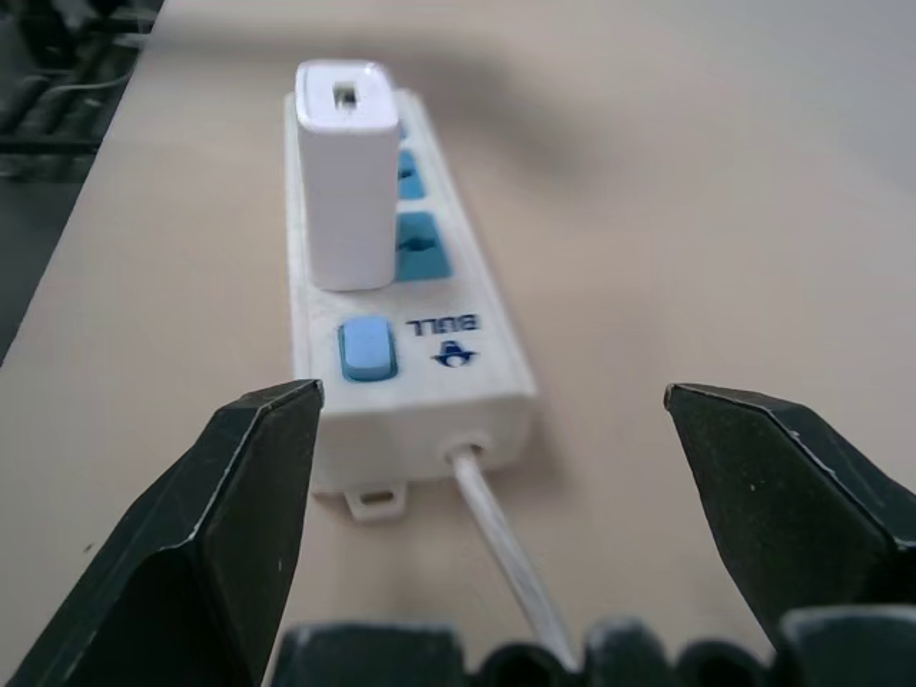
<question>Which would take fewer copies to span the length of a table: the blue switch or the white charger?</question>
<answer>The white charger</answer>
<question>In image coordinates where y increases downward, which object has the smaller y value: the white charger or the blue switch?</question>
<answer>The white charger</answer>
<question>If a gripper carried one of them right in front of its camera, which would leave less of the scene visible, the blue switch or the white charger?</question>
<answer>The white charger</answer>
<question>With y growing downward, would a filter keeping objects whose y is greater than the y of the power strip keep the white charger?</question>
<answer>No</answer>
